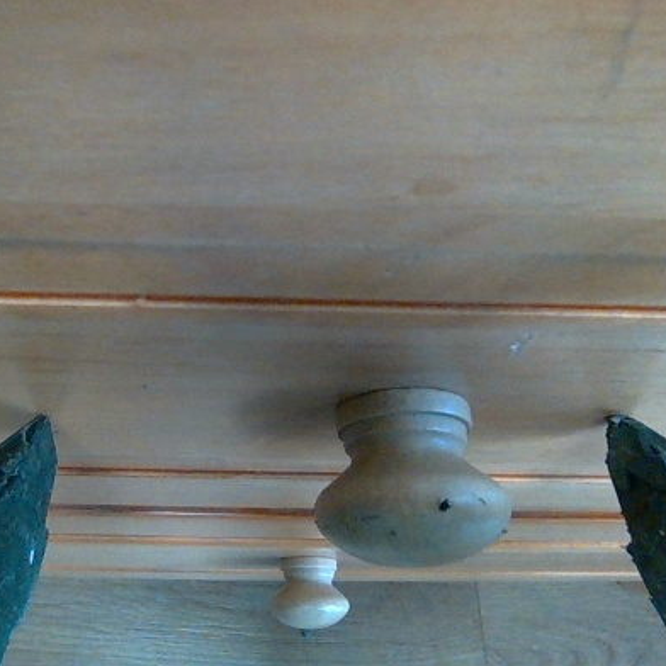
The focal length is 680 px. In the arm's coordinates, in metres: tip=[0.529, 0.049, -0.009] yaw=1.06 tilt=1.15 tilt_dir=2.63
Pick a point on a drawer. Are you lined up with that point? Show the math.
Drawer: pixel (62, 355)
Going straight down, the gripper lands at: (317, 432)
Offset right in the picture ≈ -0.032 m
Offset up in the picture ≈ -0.002 m
Picture right, in the arm's axes = (cos(yaw), sin(yaw)) = (cos(1.06), sin(1.06)) = (0.489, 0.872)
Picture up, in the arm's axes = (-sin(yaw), cos(yaw)) = (-0.872, 0.489)
Move = offset right × picture right + offset up × picture up = -0.032 × (0.489, 0.872) + (-0.002) × (-0.872, 0.489) = (-0.014, -0.029) m
Goal = tip + move = (0.529, 0.049) + (-0.014, -0.029) = (0.515, 0.020) m
Distance to move = √((-0.014)² + (-0.029)²) = 0.032 m
Lined up (within 0.02 m)? 0.032 ≥ 0.02, so no
